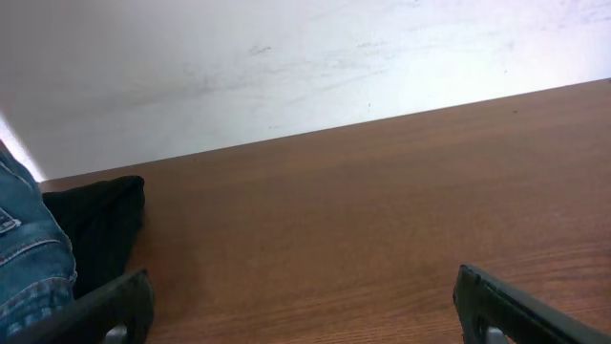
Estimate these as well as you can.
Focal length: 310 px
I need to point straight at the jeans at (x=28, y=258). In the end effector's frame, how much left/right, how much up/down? 22.1 cm to the left / 9.6 cm down.
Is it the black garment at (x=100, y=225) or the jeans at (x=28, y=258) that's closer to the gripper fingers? The jeans.
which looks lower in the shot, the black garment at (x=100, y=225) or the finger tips The finger tips.
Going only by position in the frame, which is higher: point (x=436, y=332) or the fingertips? The fingertips.
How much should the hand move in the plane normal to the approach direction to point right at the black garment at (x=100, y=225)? 24.3 cm to the left / 14.2 cm down.
